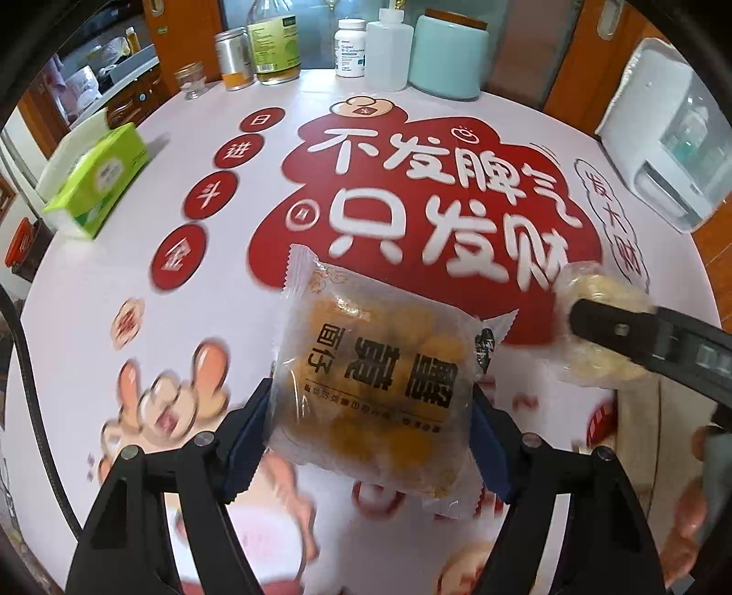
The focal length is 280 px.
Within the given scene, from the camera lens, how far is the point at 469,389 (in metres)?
0.10

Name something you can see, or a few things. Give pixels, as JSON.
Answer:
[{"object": "teal canister", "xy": [449, 55]}, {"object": "green tissue pack", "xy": [100, 179]}, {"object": "white appliance", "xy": [668, 151]}]

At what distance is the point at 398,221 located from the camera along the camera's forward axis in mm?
198

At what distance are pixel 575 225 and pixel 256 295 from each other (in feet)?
0.96

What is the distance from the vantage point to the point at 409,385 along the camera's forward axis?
95mm

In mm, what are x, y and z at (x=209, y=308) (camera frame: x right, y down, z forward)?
(-102, -1, 167)

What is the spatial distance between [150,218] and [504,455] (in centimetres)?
30.5

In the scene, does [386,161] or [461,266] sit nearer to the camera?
[461,266]

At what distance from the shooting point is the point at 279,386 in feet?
0.32

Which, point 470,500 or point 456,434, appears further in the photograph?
point 470,500

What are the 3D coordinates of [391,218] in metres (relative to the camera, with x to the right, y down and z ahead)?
(0.020, -0.067, 0.199)

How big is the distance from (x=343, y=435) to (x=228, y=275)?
0.14 m

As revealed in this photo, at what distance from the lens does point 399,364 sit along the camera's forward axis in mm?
98

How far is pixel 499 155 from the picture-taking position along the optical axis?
24.6cm

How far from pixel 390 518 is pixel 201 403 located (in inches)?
5.04

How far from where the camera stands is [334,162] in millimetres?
225

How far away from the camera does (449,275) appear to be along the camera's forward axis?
182 mm

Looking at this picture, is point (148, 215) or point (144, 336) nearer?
point (144, 336)
